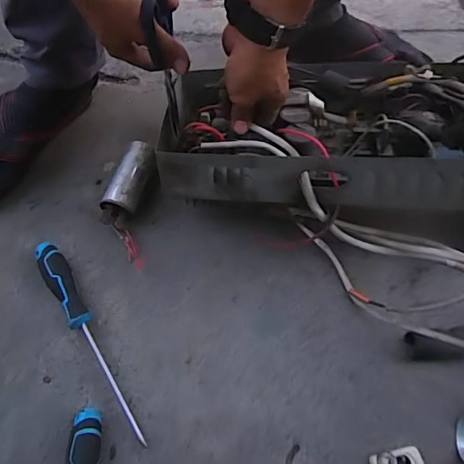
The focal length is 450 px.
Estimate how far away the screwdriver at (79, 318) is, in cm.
51.7
